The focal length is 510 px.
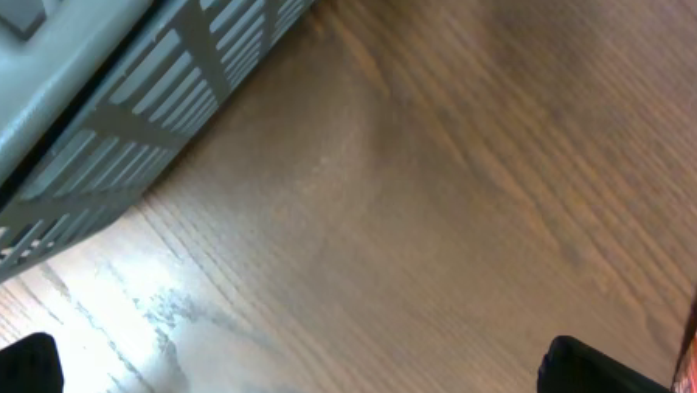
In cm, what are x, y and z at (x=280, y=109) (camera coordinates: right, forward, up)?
(-4.8, 34.5, 6.0)

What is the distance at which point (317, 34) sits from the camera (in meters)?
0.35

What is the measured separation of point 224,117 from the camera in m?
0.34

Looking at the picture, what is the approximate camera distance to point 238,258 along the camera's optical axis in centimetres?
34.1

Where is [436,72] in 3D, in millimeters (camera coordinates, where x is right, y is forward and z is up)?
(61, 359, 87)

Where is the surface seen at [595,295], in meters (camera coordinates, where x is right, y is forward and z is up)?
(0.171, 0.372, -0.069)

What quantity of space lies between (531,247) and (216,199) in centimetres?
22.2

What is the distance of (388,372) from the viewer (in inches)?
13.94

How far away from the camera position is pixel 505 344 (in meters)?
0.36

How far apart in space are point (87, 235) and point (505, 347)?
0.28m

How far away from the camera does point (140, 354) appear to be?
33.3 cm

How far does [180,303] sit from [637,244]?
321 mm

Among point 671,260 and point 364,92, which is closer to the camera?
point 364,92

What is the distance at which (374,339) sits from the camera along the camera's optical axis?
0.35 meters

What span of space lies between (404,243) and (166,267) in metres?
0.16

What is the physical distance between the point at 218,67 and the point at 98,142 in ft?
0.25

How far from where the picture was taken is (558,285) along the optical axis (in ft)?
1.21

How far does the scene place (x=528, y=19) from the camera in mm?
367

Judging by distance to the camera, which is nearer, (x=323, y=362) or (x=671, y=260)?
(x=323, y=362)

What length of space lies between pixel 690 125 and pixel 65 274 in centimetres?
45.0

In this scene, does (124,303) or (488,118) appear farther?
(488,118)
